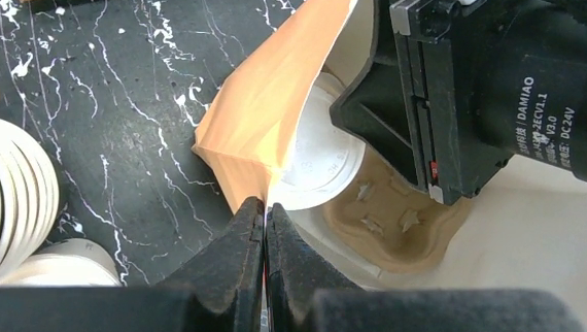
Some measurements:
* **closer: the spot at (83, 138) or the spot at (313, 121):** The spot at (313, 121).
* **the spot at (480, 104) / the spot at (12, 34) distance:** 34.4cm.
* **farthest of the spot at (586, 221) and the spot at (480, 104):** The spot at (586, 221).
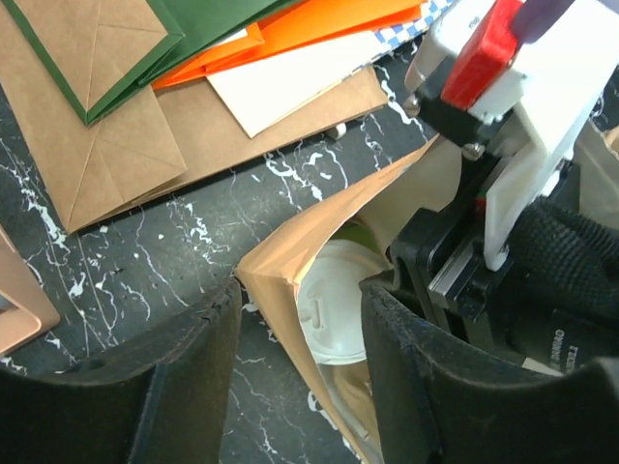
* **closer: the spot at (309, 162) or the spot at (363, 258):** The spot at (363, 258).
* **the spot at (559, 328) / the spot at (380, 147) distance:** 31.8cm.
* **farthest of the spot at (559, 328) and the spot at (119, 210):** The spot at (119, 210).
